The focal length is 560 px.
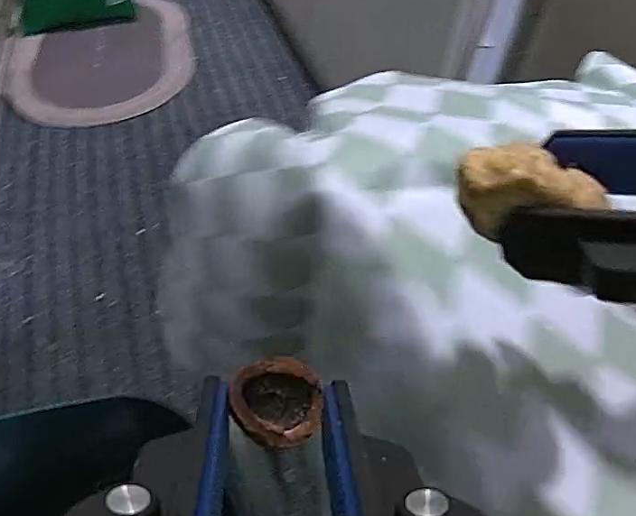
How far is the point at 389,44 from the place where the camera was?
717 millimetres

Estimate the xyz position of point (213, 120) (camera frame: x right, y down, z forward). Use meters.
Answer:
(-0.181, -0.242, 0.940)

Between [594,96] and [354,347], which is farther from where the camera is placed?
[594,96]

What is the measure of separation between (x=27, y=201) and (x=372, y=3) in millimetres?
596

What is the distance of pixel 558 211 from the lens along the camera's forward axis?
0.365 feet

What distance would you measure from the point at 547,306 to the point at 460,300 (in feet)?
0.123

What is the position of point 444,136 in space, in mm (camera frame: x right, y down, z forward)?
(54, -51, 227)

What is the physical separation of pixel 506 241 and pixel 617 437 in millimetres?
89

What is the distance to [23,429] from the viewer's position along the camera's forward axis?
0.969 feet

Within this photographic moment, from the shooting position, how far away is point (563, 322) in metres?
0.182

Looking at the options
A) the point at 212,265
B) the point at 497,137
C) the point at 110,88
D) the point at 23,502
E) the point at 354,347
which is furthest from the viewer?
the point at 110,88

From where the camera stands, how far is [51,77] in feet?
3.166

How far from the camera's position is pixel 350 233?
0.188 m

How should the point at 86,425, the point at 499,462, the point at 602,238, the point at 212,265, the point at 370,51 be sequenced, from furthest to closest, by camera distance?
the point at 370,51 → the point at 86,425 → the point at 212,265 → the point at 499,462 → the point at 602,238

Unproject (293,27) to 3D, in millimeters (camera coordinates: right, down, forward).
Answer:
(-46, -485, 1095)

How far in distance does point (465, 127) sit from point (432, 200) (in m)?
0.054

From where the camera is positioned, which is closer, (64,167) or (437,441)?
(437,441)

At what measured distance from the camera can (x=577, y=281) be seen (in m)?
0.113

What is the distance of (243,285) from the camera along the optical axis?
0.261 metres

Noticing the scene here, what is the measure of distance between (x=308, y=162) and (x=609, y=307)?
130mm

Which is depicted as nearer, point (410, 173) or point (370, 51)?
point (410, 173)

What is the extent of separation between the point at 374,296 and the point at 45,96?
97.1 cm

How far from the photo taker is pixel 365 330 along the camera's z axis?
7.21 inches
